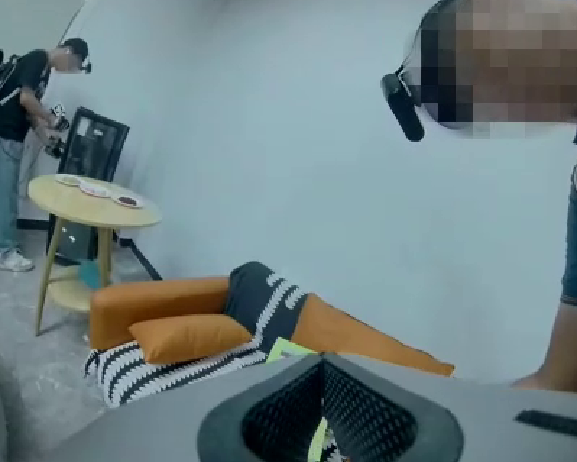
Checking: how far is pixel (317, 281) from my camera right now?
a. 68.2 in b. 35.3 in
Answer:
b.
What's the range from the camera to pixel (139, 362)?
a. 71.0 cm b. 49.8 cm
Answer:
b.
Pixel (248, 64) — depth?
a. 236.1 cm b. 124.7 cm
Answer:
b.
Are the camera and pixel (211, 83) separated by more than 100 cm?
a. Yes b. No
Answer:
a.
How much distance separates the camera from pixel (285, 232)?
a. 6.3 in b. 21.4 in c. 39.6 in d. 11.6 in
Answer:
c.
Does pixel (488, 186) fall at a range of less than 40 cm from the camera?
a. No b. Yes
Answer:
a.
